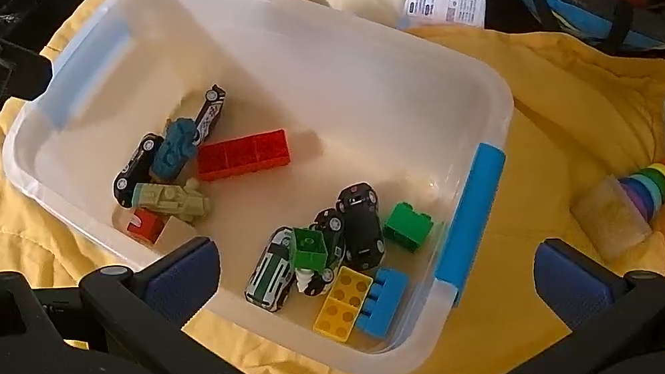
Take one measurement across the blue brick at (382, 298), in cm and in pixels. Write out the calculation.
Real size: about 4.9 cm
Endpoints: (368, 334), (395, 269)
Size in the image = sqrt((395 - 368)^2 + (334 - 269)^2) = 70 px
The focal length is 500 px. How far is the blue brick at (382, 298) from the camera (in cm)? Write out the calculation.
Depth = focal length * real size / size in the image = 500 * 4.9 / 70 = 35.0 cm
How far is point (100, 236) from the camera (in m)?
0.22
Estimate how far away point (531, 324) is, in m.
0.34
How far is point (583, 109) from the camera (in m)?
0.41
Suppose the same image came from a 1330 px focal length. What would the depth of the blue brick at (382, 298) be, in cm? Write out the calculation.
Depth = focal length * real size / size in the image = 1330 * 4.9 / 70 = 93.1 cm
